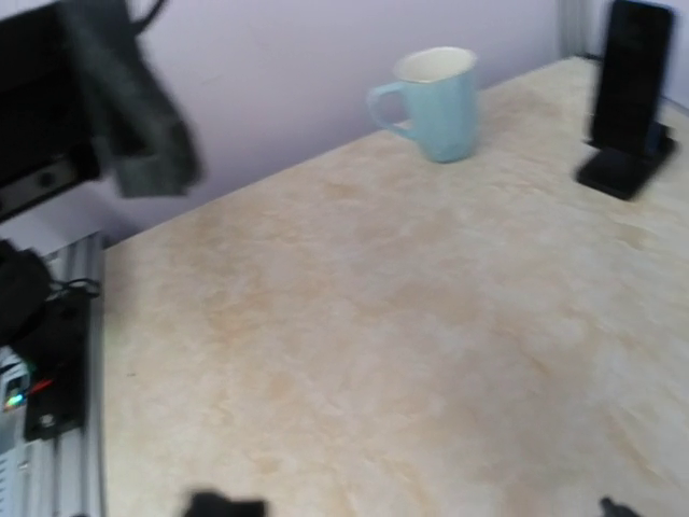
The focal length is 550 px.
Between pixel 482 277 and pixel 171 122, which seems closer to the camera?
pixel 171 122

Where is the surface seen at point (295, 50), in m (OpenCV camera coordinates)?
(-0.054, -0.259, 0.656)

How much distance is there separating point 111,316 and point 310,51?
397 mm

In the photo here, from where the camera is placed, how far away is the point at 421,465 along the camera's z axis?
1.211 feet

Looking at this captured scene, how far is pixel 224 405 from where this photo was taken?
451 mm

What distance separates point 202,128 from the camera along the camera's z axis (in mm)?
680

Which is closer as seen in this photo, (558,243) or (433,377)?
(433,377)

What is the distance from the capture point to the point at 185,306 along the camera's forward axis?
555 mm

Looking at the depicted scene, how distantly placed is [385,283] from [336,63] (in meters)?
0.331

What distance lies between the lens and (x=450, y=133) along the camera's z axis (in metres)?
0.578

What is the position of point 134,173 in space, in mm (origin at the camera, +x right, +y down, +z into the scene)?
(-62, -26, 159)

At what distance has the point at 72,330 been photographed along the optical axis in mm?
546

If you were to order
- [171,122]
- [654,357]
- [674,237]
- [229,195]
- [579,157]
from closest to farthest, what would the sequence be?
1. [171,122]
2. [654,357]
3. [674,237]
4. [579,157]
5. [229,195]

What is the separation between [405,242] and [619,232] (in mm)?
204

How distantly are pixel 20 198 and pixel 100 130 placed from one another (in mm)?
39

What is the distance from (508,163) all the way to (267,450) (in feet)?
1.293

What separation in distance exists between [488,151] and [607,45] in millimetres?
184

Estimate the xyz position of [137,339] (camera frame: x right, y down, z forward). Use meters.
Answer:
(-0.206, 0.083, 0.538)

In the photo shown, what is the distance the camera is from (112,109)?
0.505 feet

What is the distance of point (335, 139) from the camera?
2.468ft

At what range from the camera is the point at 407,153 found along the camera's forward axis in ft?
2.132

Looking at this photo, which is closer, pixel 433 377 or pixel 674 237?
pixel 433 377

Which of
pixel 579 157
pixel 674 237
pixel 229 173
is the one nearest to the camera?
pixel 674 237
